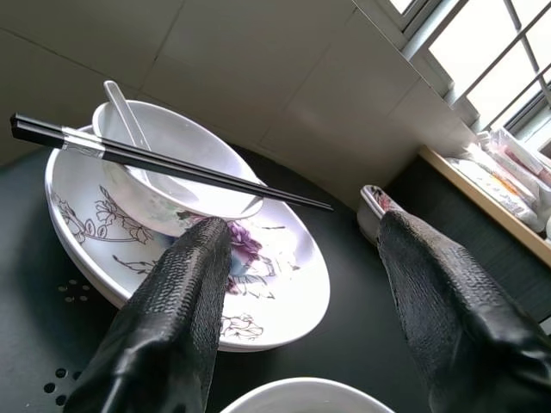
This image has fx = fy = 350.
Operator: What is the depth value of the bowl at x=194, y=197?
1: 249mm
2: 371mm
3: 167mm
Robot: 1
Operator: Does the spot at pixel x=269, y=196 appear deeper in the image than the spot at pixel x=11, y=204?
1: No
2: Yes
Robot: 2
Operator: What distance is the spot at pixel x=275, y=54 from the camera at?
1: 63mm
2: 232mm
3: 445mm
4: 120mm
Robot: 3
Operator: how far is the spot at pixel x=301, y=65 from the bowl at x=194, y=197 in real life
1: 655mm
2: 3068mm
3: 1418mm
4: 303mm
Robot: 4
